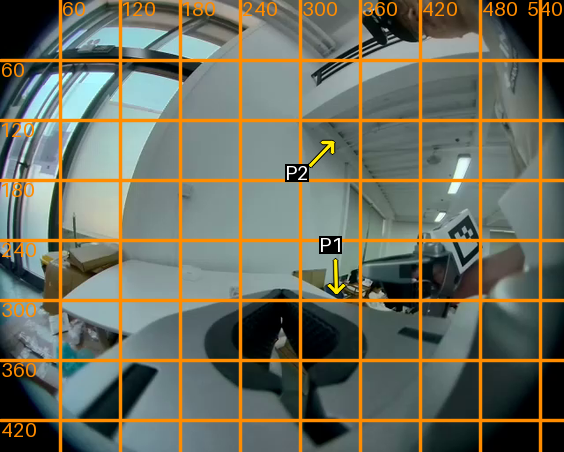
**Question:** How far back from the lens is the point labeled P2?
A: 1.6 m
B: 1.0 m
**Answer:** A

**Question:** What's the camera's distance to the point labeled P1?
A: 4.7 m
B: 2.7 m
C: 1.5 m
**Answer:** C

